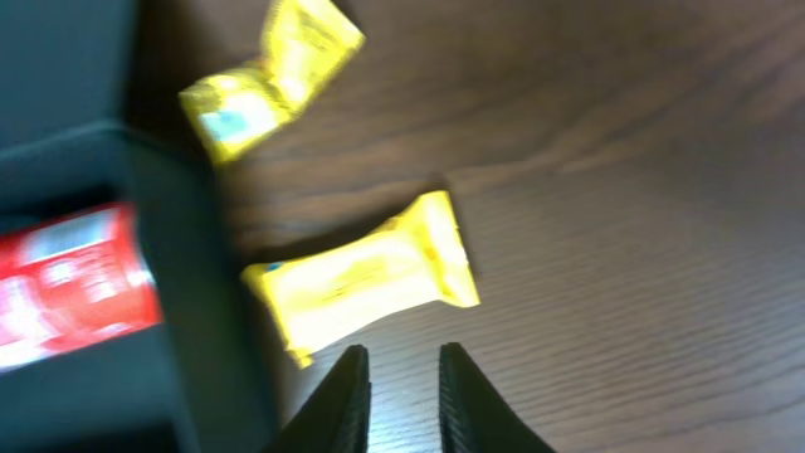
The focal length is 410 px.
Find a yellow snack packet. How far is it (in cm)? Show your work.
Location: (328, 291)
Edges: (273, 313), (461, 245)
Apparent size = √((461 − 273)² + (313 − 245)²) = 200 px
Actual size ≈ 10.8 cm
Depth = focal length × actual size / apparent size = 410 × 10.8 / 200 = 22.1 cm
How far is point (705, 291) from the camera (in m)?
0.238
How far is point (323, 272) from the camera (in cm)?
21.7
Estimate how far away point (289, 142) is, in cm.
24.7
